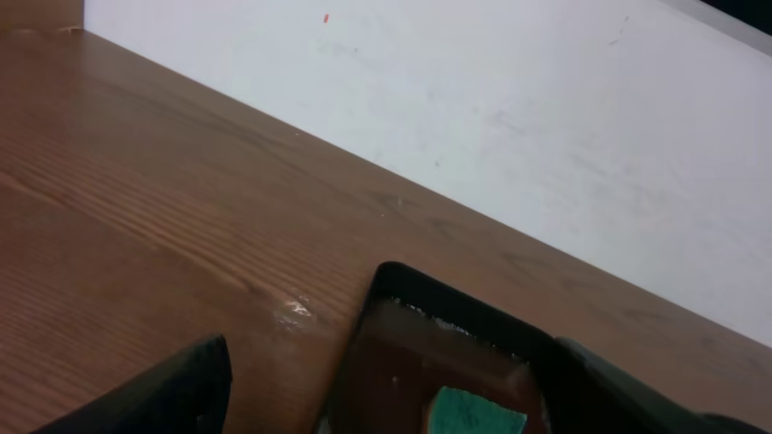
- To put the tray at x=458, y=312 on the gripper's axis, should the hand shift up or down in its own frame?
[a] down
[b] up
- a
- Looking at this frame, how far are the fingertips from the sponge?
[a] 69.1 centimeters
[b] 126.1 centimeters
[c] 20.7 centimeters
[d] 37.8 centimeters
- c
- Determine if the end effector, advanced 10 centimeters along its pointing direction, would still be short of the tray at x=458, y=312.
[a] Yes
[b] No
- a
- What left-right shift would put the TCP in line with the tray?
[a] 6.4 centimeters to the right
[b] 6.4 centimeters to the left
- a
